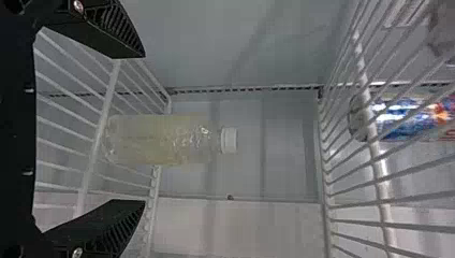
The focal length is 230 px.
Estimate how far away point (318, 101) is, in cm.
40.2
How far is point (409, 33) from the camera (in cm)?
15.0
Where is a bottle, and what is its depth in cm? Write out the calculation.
Pixel: (146, 139)
Opposite edges: (103, 140), (236, 140)
Span in the image = 236 − 103 = 133 px
Actual span ≈ 15.1 cm
Depth = focal length × actual span / span in the image = 230 × 15.1 / 133 = 26.1 cm
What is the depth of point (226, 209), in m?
0.374
